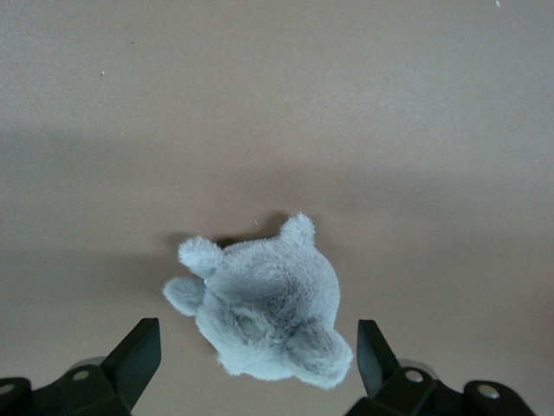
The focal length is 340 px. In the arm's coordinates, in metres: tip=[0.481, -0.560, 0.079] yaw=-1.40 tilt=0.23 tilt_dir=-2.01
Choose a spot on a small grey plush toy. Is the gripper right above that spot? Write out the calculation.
Small grey plush toy: pixel (264, 312)
Spot straight below the gripper: (254, 319)
Error right in the image ~ 0.006 m
Error up in the image ~ 0.003 m
Image right, in the arm's axes = (cos(yaw), sin(yaw)) = (cos(-1.40), sin(-1.40)) = (0.170, -0.985)
Image up, in the arm's axes = (-sin(yaw), cos(yaw)) = (0.985, 0.170)
Move = error right * image right + error up * image up = 0.006 * (0.170, -0.985) + 0.003 * (0.985, 0.170) = (0.004, -0.005) m
New position = tip + move = (0.481, -0.560) + (0.004, -0.005) = (0.485, -0.565) m
Length of the move = sqrt(0.004**2 + (-0.005)**2) = 0.006 m
Lined up (within 0.02 m)? 0.006 < 0.02, so yes
